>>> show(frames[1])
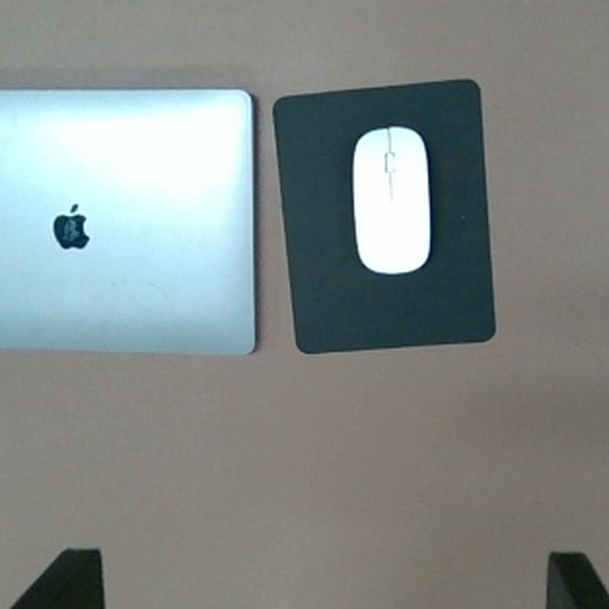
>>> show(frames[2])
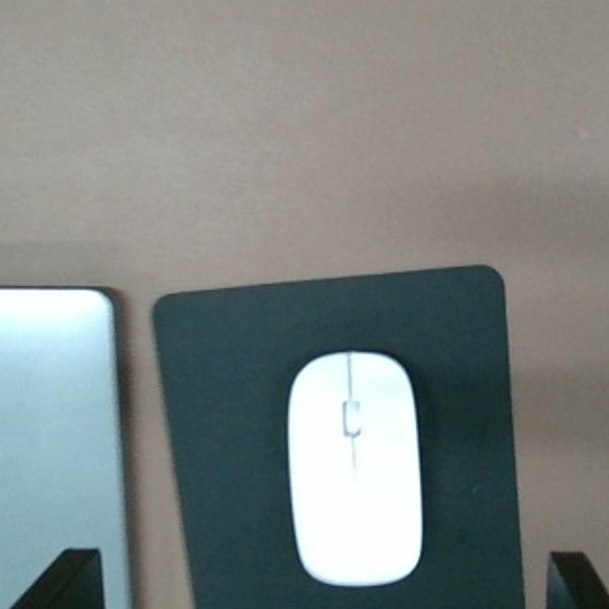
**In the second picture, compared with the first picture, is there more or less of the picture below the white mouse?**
Less

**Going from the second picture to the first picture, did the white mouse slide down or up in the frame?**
Up

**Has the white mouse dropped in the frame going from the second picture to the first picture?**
No

